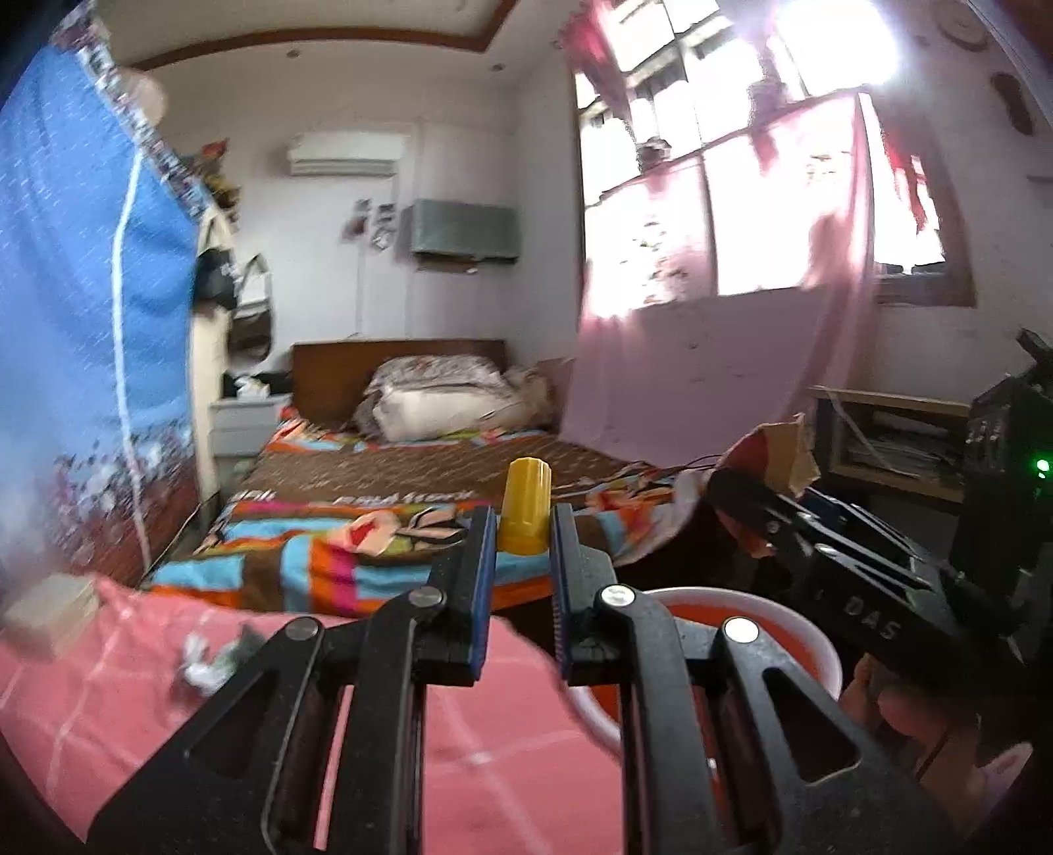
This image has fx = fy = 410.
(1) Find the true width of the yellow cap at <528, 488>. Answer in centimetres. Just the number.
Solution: 1.4
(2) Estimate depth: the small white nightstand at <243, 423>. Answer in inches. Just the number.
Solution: 68.9
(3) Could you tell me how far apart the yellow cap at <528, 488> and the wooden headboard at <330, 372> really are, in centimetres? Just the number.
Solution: 240.1
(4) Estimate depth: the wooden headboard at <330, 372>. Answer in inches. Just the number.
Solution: 87.5
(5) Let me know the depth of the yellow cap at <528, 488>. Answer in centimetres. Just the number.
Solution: 12.3
